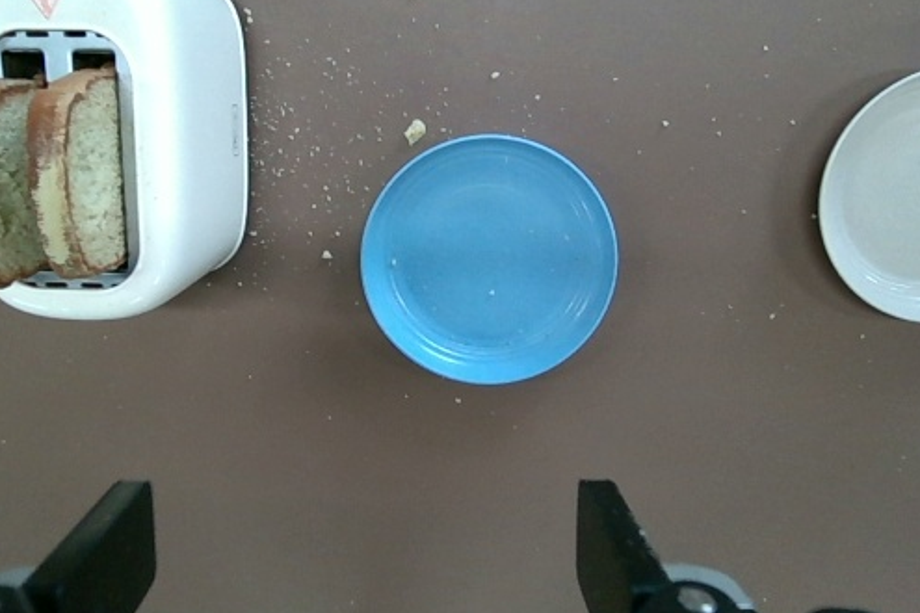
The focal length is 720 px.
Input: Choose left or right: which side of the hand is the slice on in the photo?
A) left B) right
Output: A
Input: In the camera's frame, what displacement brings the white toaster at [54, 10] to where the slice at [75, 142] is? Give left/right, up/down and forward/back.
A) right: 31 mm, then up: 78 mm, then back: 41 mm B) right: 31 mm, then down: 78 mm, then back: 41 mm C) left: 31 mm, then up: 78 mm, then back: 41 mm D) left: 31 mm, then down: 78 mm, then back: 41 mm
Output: B
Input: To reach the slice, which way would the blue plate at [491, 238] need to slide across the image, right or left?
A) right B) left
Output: B
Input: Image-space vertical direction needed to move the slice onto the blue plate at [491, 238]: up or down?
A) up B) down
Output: B
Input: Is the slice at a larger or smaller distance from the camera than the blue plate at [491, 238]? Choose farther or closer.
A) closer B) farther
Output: A
